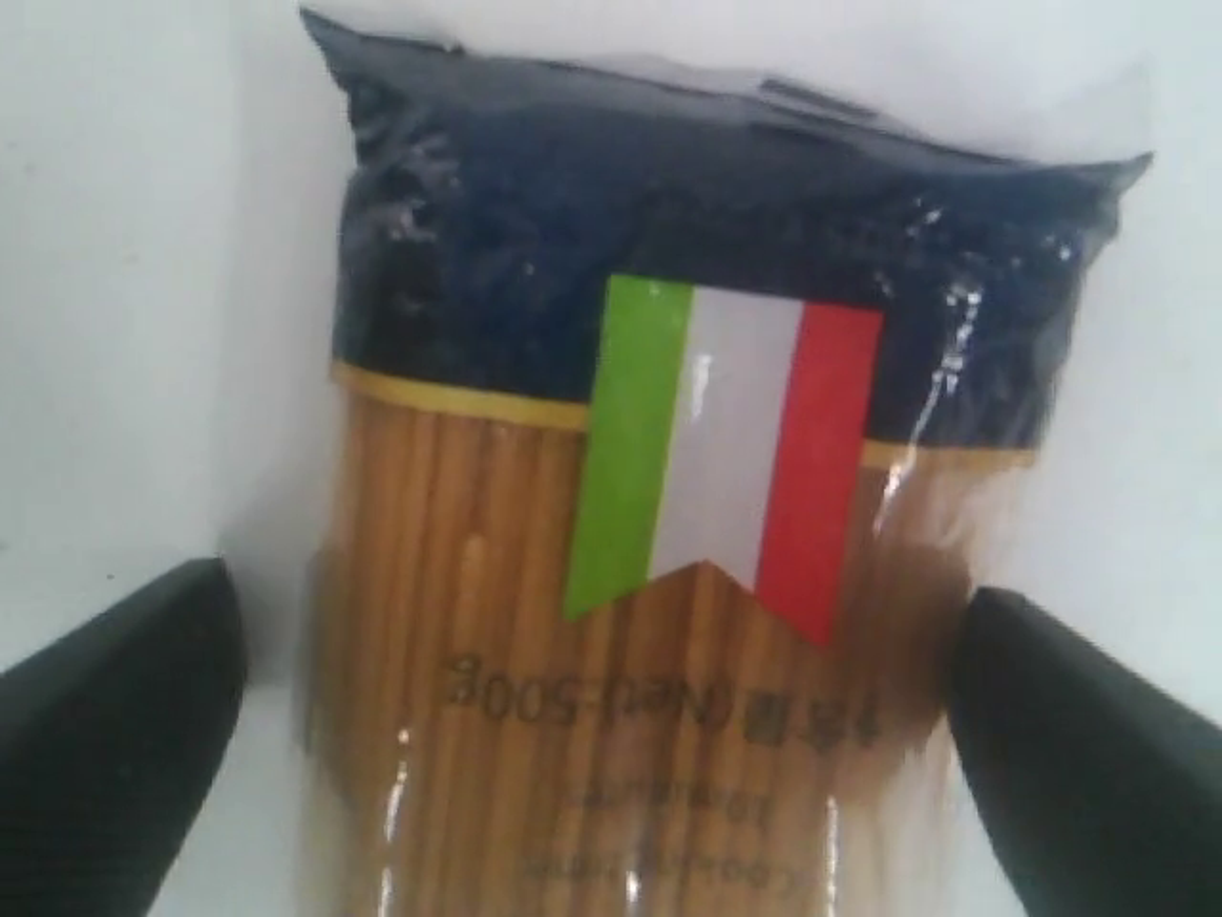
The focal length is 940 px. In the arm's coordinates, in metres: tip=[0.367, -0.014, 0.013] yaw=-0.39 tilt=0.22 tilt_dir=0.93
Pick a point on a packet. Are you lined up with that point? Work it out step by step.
Packet: at (478, 593)
Going straight down, the gripper lands at: (620, 682)
Error right in the image ≈ -0.017 m
Error up in the image ≈ 0.018 m
Image right, in the arm's axes = (cos(yaw), sin(yaw)) = (cos(-0.39), sin(-0.39)) = (0.925, -0.380)
Image up, in the arm's axes = (-sin(yaw), cos(yaw)) = (0.380, 0.925)
Move = error right × image right + error up × image up = -0.017 × (0.925, -0.380) + 0.018 × (0.380, 0.925) = (-0.009, 0.023) m
Goal = tip + move = (0.367, -0.014) + (-0.009, 0.023) = (0.358, 0.009) m
Distance to move = √((-0.009)² + 0.023²) = 0.025 m
Lined up (within 0.02 m)? 0.025 ≥ 0.02, so no
